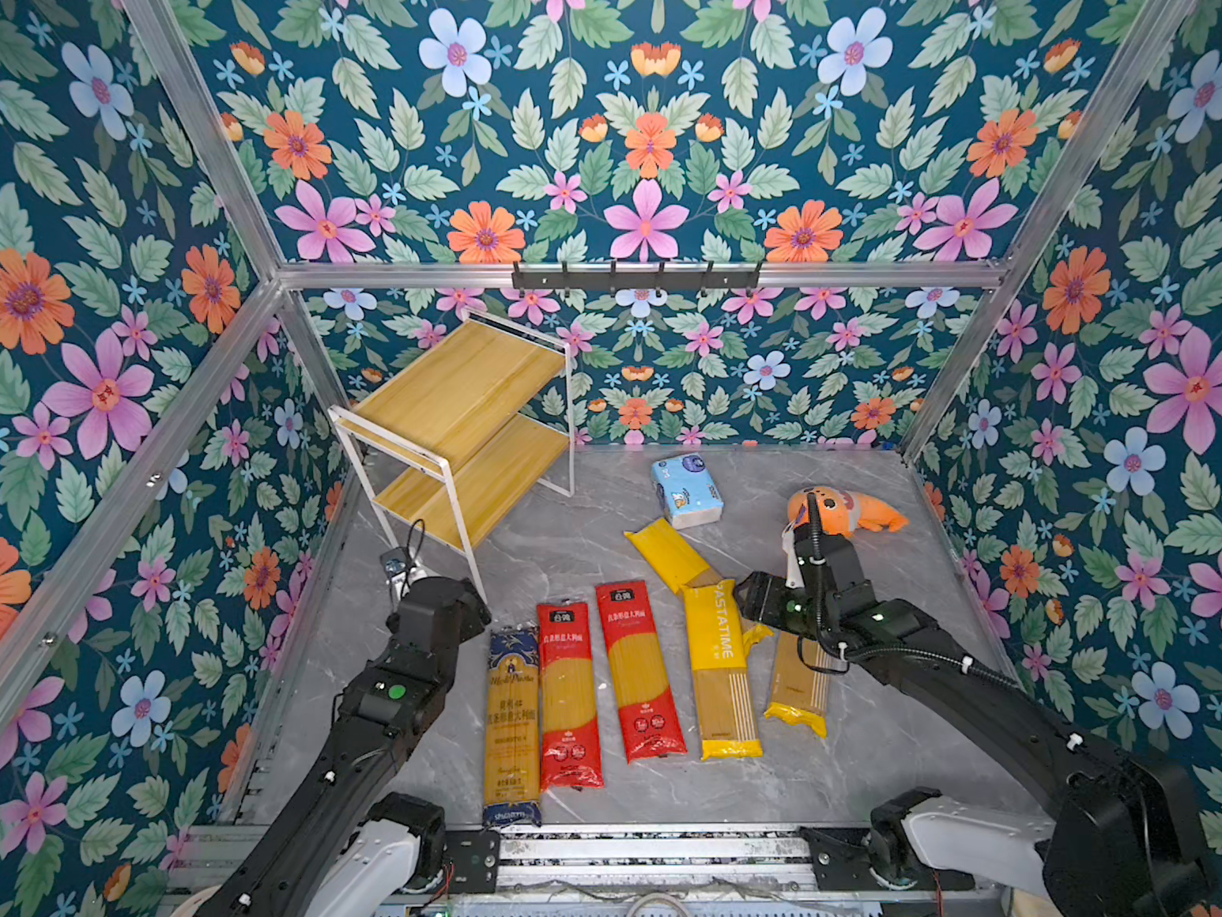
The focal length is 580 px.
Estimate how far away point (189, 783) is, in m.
0.795
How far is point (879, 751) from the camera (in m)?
0.850
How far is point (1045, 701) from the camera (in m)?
0.912
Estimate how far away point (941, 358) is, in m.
1.090
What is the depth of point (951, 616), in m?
0.990
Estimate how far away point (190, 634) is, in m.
0.804
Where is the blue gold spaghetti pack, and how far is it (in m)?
(514, 742), 0.835 m
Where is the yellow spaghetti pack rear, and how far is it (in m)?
(683, 566), 1.027 m
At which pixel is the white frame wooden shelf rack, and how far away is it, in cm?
(477, 419), 81.5 cm
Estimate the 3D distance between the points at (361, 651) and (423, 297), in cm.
60.9
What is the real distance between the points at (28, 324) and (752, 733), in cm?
97.5
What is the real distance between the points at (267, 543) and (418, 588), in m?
0.516
